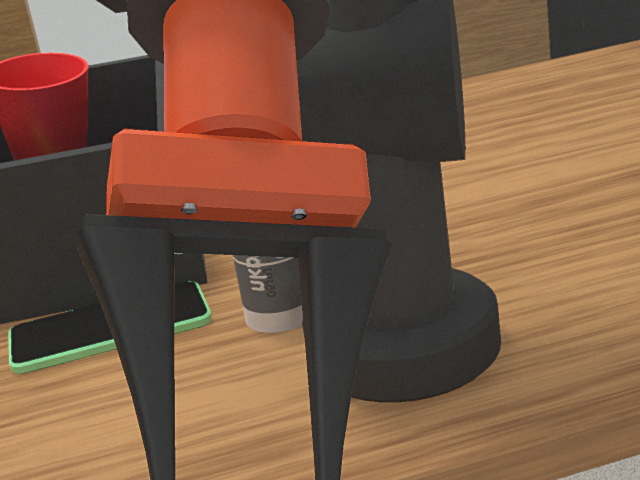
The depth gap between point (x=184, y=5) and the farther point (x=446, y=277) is 279 millimeters.
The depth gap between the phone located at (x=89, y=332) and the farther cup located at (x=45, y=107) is 161 millimeters.
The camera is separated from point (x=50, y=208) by 770 millimeters.
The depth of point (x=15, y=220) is 769 millimeters.
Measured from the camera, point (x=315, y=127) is 568 millimeters away.
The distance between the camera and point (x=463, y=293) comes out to 656 millimeters.
